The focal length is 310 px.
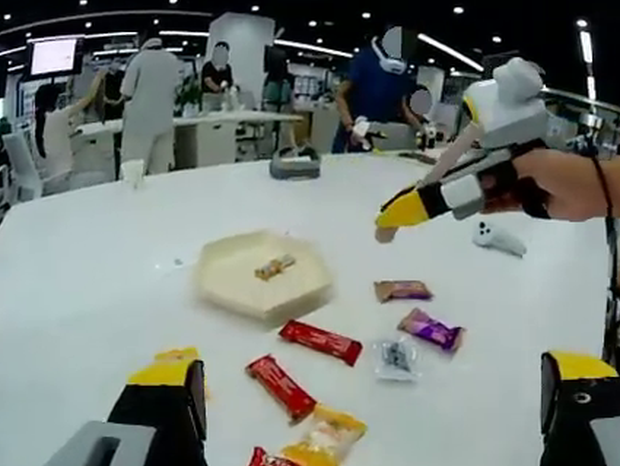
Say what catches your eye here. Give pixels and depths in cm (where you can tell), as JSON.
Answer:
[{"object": "white round table", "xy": [69, 311]}, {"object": "red bar", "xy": [318, 342], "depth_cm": 34.2}, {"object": "cream hexagonal tray", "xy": [231, 284], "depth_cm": 44.7}, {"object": "dark box", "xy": [295, 167], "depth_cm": 97.1}, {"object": "yellow packet", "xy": [324, 441], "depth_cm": 22.0}, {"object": "paper cup", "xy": [134, 170], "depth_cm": 76.5}]

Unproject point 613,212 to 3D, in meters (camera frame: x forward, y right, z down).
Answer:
(0.179, 0.273, -0.014)

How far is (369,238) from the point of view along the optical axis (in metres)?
0.621

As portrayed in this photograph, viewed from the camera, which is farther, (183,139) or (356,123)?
(183,139)

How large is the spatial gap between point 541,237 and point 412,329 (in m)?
0.585

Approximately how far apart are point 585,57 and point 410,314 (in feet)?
17.757

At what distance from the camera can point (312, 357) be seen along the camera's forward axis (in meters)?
0.336

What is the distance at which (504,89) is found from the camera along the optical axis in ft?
0.656

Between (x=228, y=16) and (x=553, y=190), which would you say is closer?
(x=553, y=190)

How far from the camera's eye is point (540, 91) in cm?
18.9

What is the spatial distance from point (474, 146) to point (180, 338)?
39.1 centimetres

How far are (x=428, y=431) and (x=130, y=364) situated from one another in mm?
325

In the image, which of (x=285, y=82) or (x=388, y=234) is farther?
(x=285, y=82)

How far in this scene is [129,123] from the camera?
74.35 inches

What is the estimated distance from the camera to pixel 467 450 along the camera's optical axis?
21.0 centimetres

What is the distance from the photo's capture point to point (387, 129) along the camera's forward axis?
155.9 cm

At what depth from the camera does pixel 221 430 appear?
23.9cm

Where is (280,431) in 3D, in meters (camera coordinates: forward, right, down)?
(0.245, -0.035, 0.183)
